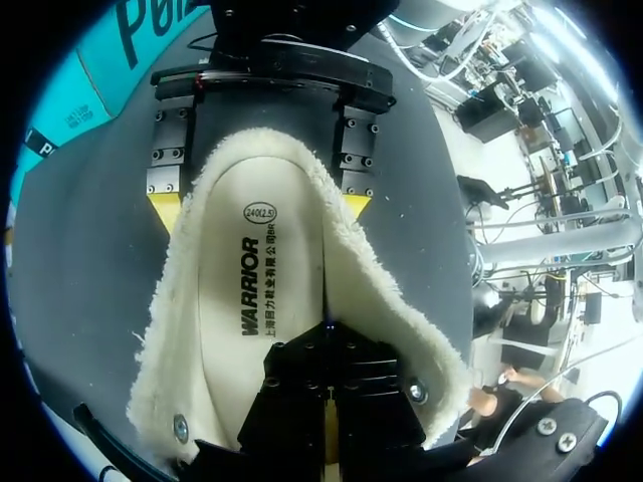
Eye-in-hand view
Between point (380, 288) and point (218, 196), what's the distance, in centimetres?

Roughly 9.7 cm.

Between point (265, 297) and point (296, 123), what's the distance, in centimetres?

Roughly 13.2 cm.

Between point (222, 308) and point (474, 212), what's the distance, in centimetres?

Roughly 111.0 cm.

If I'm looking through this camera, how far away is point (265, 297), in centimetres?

Depth: 10.7 cm.

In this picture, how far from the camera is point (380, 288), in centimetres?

Its depth is about 9.0 cm.

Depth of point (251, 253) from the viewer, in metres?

Its depth is about 0.107 m.

